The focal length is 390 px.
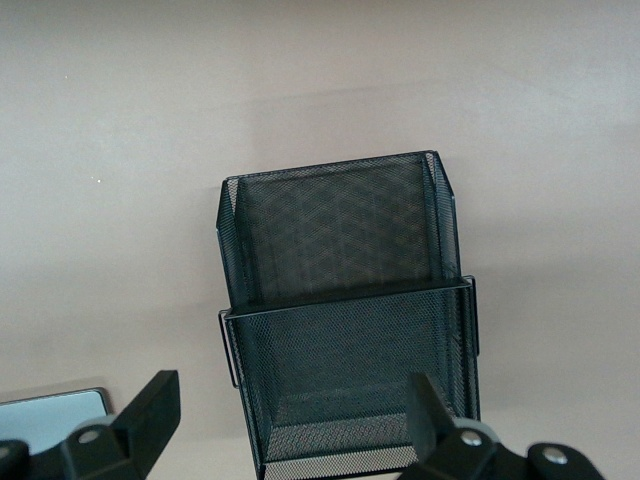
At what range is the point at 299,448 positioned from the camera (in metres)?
0.454

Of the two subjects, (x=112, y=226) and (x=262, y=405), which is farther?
(x=112, y=226)

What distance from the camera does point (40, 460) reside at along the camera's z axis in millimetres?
103

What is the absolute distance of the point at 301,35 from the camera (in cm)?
47.8

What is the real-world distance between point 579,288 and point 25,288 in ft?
2.540

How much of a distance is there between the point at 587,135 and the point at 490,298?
246 mm

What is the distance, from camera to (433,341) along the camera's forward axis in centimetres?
52.4

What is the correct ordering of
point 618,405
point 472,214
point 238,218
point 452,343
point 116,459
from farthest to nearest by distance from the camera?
1. point 618,405
2. point 472,214
3. point 238,218
4. point 452,343
5. point 116,459

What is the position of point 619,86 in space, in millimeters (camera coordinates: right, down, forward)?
(375, -196, 484)

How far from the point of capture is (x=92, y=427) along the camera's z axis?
11.2 cm

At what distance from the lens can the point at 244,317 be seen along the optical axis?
39.4 centimetres

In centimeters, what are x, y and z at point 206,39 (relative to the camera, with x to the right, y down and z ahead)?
(-14.5, -25.2, 47.9)

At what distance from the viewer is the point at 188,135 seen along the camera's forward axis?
0.500 meters

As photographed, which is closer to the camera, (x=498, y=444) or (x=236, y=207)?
(x=498, y=444)

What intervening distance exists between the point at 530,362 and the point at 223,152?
0.519 m

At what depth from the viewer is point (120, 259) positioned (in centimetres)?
53.1

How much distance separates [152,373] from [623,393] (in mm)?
687
